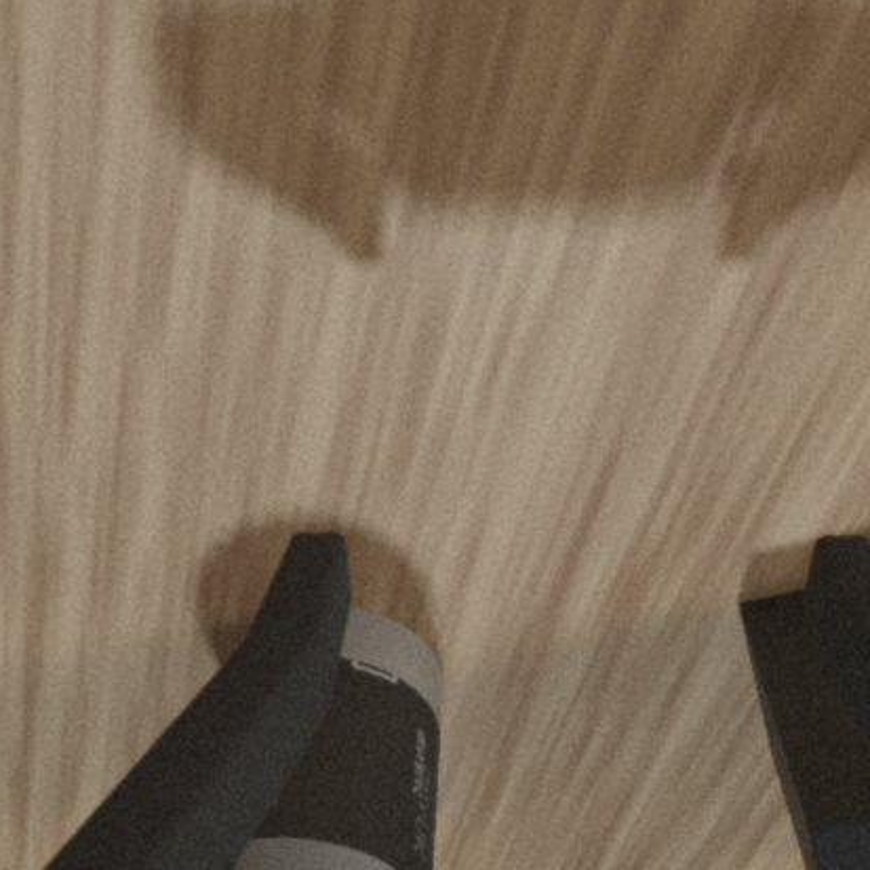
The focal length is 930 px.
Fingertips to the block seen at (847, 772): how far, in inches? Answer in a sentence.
From the end effector fingertips to the block seen at (847, 772) it is 3.6in.
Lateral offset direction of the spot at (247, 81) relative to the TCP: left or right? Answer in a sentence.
To line up with the spot at (247, 81), the gripper must shift left.
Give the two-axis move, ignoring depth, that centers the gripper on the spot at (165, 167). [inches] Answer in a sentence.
The gripper is lined up with the spot at (165, 167) once it moves 2.7in left and 1.3in up.
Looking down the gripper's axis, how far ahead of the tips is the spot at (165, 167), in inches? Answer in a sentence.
The forward distance from the fingertips along the gripper's pointing direction to the spot at (165, 167) is 2.6in.
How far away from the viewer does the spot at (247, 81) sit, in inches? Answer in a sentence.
From the viewpoint of this photo, the spot at (247, 81) is 6.0in away.
